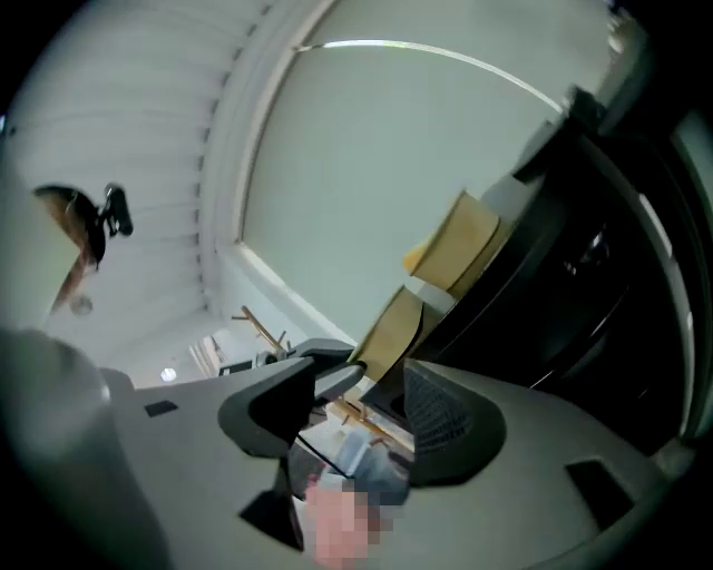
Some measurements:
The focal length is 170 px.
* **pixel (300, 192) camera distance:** 95.8 centimetres
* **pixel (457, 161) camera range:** 56.9 centimetres
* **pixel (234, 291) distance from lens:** 138.7 centimetres
